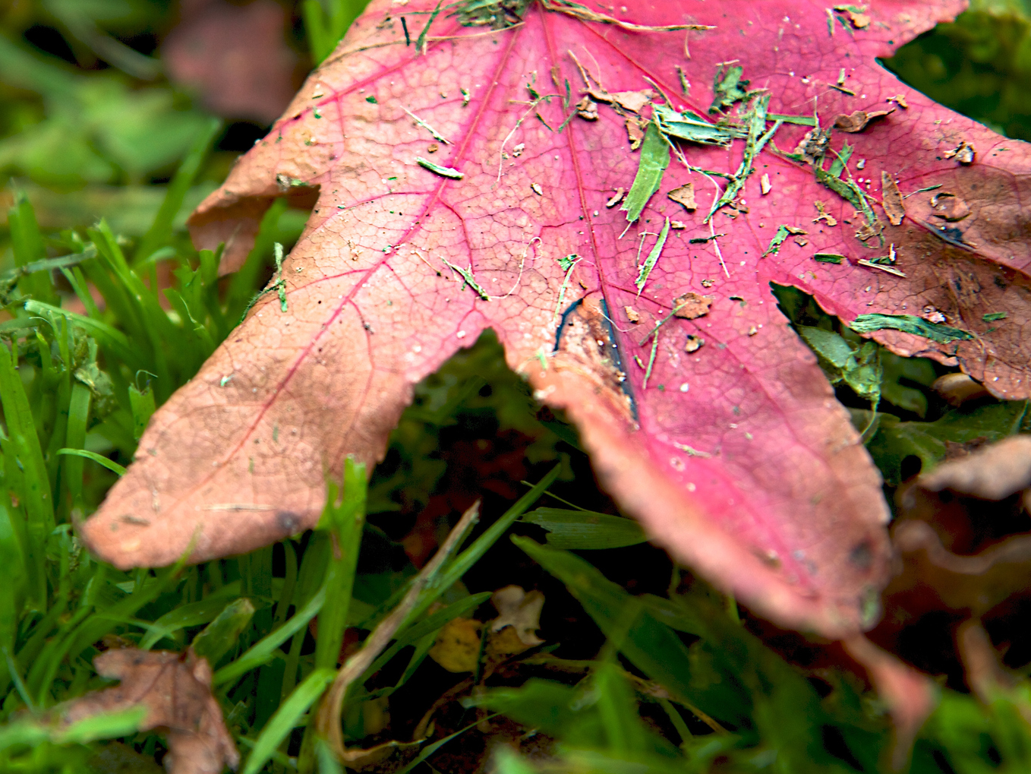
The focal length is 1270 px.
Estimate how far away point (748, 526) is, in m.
0.143
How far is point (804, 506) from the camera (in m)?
0.145
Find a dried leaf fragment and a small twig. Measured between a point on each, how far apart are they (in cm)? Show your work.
Dried leaf fragment: at (1008, 682), depth ≈ 14.0 cm
Small twig: at (380, 643), depth ≈ 16.5 cm
Difference in the image plane ≈ 6.9 cm
Depth difference = 16.5 - 14.0 = 2.5 cm
Total distance = √(difference in the image plane² + depth difference²) = √(6.9² + 2.5²) = 7.3 cm
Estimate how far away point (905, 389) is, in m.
0.186
